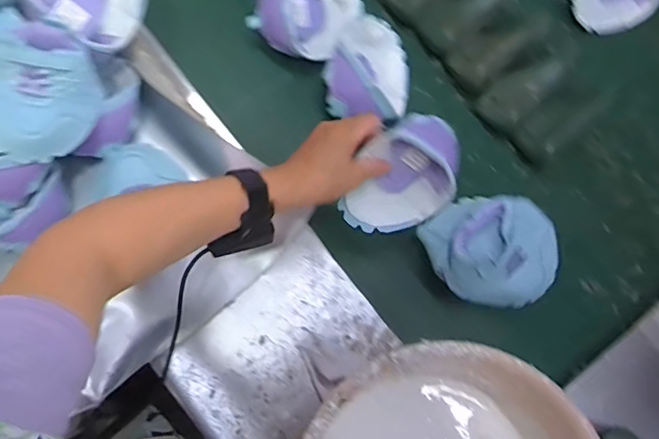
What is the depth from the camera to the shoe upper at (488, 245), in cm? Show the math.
Edges: (417, 235), (557, 236)
Physical size parallel to the image plane ≈ 17.1 cm
Apparent size = √((557 - 417)² + (236 - 235)²) = 140 px
Focal length ≈ 510 px
Distance from the camera = focal length · physical size / apparent size = 510 · 17.1 / 140 = 62.3 cm
